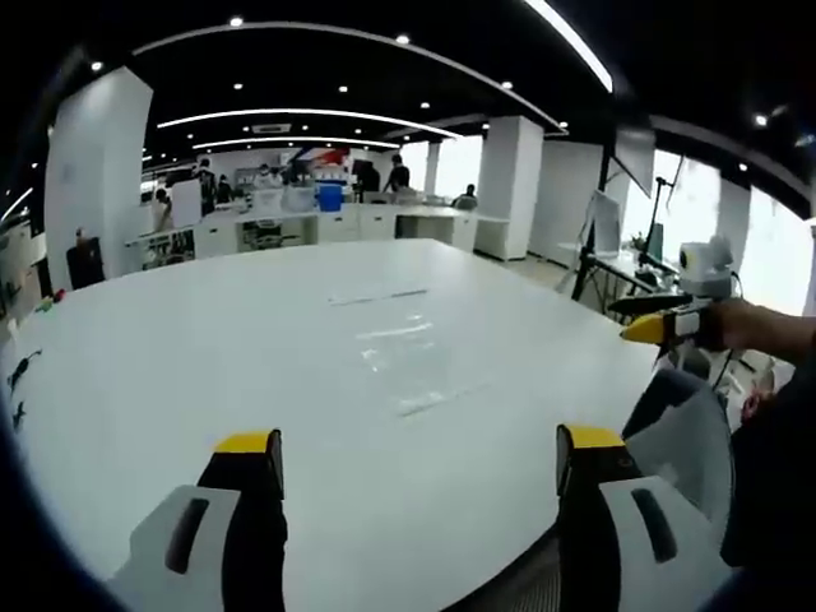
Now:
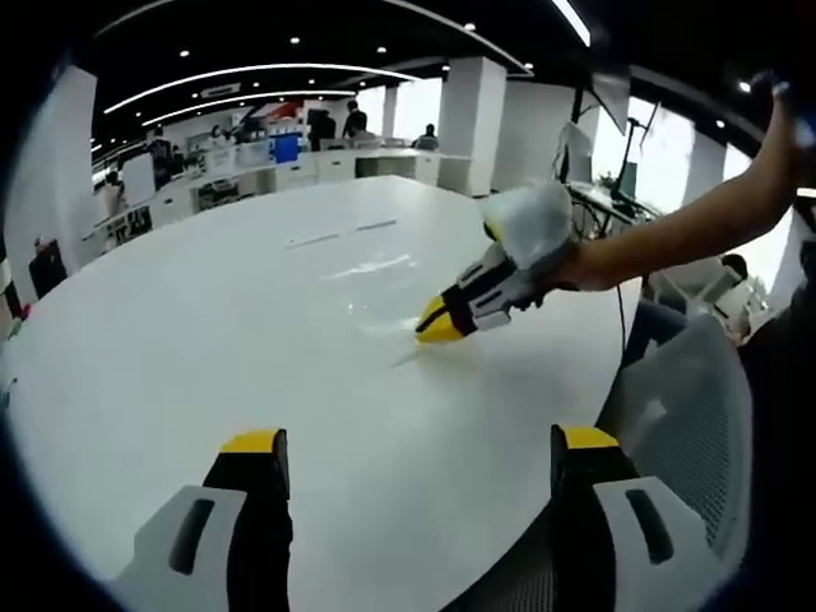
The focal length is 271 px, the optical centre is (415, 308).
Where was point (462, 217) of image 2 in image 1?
[494, 287]
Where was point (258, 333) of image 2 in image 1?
[293, 381]
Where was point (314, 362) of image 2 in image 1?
[339, 414]
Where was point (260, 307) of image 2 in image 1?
[297, 359]
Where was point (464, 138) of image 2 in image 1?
[502, 198]
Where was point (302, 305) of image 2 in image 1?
[335, 362]
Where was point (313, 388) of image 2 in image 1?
[336, 434]
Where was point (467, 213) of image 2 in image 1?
[499, 283]
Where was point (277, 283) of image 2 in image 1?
[314, 339]
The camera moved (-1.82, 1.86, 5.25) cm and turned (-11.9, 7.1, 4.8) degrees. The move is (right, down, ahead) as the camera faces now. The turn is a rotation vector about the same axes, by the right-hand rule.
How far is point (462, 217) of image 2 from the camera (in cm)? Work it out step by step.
Match in image 1: (494, 287)
Lens distortion: small
Corrected for the turn = (494, 287) rotated by (11.9, -7.1, -4.8) degrees = (457, 225)
Shift in y = 225 - 217 = 8 px, too small to triangulate
Depth ≈ 75.9 cm
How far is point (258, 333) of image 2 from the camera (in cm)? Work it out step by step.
Match in image 1: (293, 381)
Lens distortion: too large to triangulate
Depth ≈ 30.6 cm
